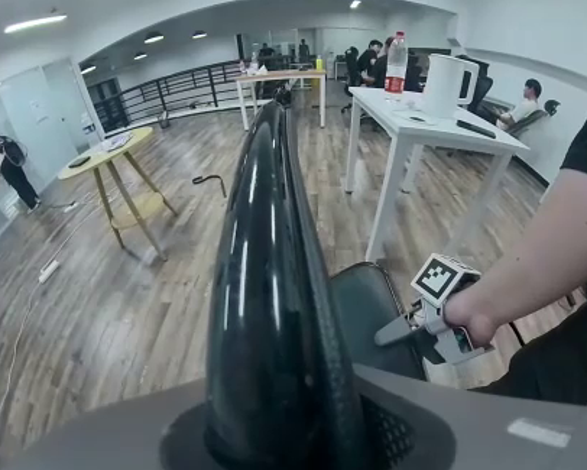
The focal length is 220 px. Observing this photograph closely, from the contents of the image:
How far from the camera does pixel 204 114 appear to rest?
4121 millimetres

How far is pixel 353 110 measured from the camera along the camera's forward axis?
1265 mm

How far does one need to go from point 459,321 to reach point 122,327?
141.2cm

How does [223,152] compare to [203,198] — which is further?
[223,152]

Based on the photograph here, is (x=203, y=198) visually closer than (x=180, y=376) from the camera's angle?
No

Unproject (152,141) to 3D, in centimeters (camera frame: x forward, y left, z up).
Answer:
(330.4, 240.9, 165.2)

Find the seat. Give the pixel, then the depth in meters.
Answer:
(360, 313), 0.413 meters

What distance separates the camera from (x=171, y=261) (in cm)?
128.5

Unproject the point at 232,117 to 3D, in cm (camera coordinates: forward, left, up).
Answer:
(366.2, 109.8, 210.9)

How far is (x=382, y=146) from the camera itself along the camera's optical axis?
2367 mm

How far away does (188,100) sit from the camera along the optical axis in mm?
4165

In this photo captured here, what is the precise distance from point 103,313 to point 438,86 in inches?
78.14

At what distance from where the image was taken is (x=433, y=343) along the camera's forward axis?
0.28 meters

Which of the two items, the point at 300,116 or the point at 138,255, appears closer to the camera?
the point at 138,255

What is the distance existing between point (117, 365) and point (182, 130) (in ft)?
12.38

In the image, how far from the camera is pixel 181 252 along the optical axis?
4.378ft

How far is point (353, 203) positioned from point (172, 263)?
1310 mm

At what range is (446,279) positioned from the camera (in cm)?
27.3
